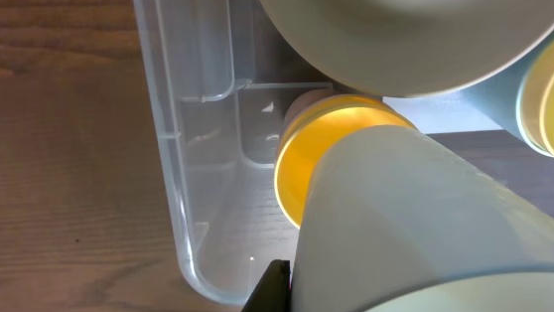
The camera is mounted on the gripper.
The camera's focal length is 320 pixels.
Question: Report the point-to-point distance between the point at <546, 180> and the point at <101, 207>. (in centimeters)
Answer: 40.8 centimetres

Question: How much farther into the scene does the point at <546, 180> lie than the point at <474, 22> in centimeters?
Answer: 9.9 centimetres

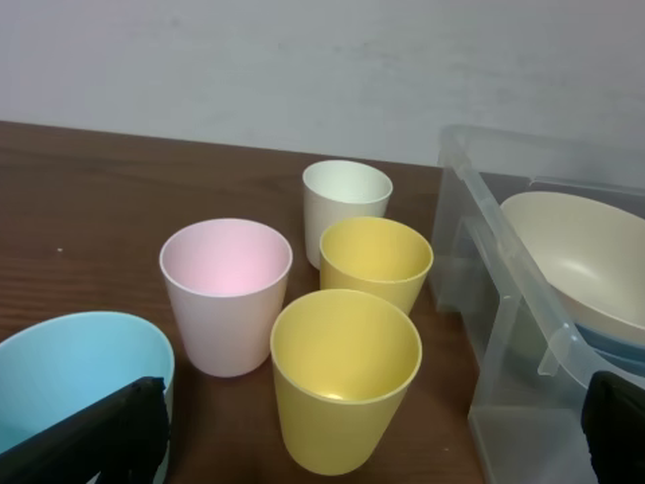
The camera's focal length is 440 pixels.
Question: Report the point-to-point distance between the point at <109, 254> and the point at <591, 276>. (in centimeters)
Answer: 42.1 centimetres

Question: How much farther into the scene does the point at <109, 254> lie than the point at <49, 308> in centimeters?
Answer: 5.9 centimetres

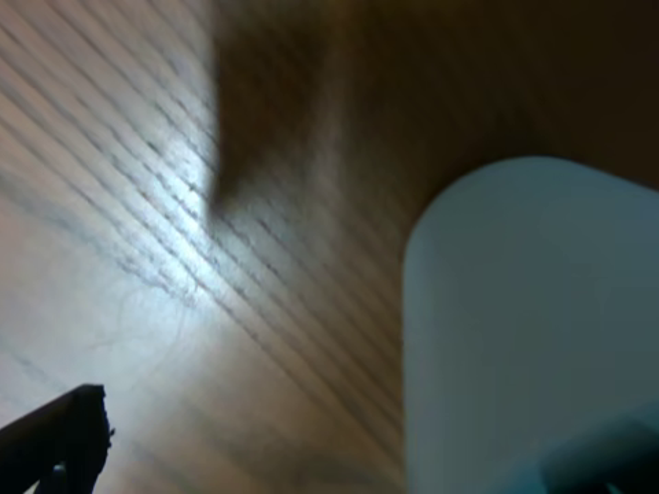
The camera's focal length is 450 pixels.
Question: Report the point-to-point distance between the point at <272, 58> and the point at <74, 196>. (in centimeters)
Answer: 6.7 centimetres

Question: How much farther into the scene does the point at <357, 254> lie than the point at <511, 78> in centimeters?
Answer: 2.3 centimetres

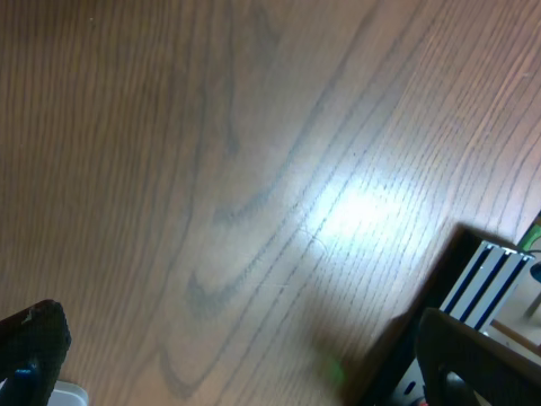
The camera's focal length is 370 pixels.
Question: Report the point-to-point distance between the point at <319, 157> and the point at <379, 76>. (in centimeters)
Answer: 6.8 centimetres

